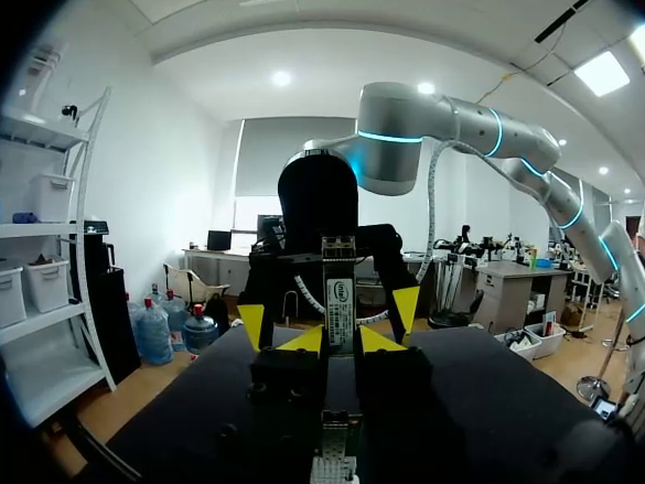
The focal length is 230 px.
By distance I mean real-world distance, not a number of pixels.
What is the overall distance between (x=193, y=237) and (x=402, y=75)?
9.829 feet

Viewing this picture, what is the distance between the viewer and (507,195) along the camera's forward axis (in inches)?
99.86

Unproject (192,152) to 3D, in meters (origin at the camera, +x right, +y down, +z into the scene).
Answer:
(-1.623, -1.083, 2.386)

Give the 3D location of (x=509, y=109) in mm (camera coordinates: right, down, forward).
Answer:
(2125, -1545, 1682)

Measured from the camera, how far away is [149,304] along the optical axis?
131.3 centimetres

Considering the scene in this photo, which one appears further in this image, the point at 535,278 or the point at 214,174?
the point at 214,174

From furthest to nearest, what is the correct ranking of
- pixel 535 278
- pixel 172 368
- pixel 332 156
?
pixel 535 278 → pixel 172 368 → pixel 332 156

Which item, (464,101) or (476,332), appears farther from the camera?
(476,332)

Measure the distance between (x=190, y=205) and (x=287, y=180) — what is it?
112.31 inches

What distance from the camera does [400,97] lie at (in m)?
0.252

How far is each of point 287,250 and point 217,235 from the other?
8.648ft

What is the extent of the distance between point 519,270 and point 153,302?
3.112m

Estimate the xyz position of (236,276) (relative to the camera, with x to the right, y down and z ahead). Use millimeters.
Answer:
(-1226, 483, 3121)

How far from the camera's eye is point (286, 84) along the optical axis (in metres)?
2.083

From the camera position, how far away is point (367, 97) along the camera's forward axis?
27.5cm

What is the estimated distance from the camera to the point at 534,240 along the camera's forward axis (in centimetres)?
200.1

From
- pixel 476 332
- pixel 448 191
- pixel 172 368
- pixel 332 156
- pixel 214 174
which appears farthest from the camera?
pixel 214 174

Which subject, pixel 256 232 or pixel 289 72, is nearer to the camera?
pixel 289 72

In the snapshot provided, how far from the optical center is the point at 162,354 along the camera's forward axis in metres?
1.254

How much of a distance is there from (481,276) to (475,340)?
5.095 ft

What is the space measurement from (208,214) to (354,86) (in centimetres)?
247.2

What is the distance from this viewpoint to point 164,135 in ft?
5.975

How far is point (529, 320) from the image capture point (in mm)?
1432
